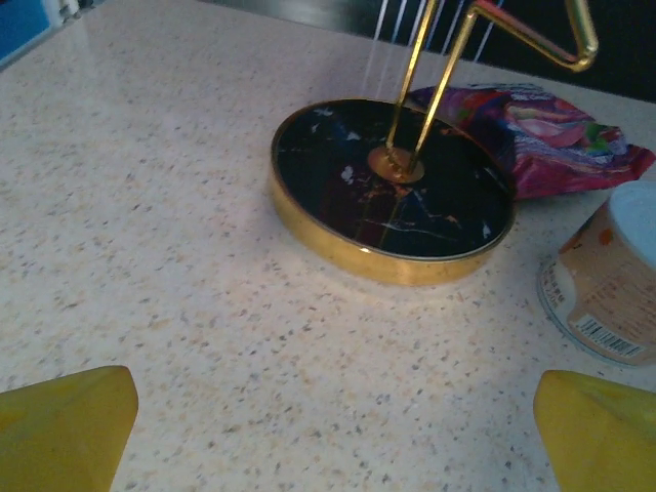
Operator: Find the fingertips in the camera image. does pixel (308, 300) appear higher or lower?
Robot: higher
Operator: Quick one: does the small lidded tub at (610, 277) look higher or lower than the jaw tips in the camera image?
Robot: higher
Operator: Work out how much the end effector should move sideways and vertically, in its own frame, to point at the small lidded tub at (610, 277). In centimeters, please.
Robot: right 12.7 cm and down 2.3 cm
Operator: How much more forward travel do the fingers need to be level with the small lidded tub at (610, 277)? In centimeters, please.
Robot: 9.0 cm
